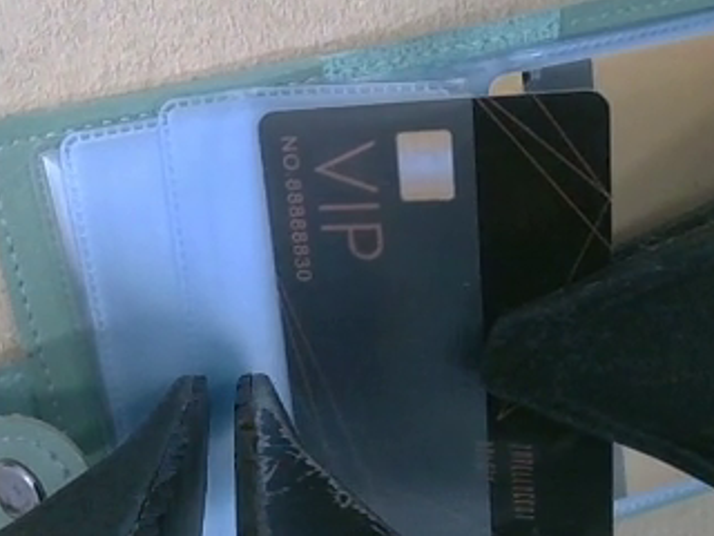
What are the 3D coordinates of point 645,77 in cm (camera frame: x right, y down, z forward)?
(5.2, -3.5, 16.2)

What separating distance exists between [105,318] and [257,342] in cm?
2.7

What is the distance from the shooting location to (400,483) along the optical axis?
16.2 centimetres

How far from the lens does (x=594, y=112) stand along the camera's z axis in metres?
0.14

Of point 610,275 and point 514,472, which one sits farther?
point 514,472

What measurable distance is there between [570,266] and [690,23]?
5.5cm

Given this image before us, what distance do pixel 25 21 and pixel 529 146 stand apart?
8.2 centimetres

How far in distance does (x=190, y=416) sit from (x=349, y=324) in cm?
3.9

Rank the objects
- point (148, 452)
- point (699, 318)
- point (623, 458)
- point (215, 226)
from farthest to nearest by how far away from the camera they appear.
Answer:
point (623, 458)
point (215, 226)
point (699, 318)
point (148, 452)

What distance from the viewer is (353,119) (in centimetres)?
14.2

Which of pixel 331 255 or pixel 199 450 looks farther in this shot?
pixel 331 255

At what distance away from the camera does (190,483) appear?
0.11 meters

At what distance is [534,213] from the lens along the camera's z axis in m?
0.14

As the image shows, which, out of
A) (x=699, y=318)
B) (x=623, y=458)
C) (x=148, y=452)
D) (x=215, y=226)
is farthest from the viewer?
(x=623, y=458)

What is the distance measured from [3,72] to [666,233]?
0.10m

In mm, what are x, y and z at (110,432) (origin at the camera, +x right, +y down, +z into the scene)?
(-44, 29, 150)

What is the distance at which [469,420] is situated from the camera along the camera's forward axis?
0.515 feet

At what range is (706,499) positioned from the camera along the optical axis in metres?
0.20

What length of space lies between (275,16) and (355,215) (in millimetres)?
35

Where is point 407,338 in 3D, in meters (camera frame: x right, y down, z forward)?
(0.008, 0.012, 0.152)

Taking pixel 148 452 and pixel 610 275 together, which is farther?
pixel 610 275

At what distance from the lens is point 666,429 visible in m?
0.13

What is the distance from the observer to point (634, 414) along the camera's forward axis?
5.20 inches
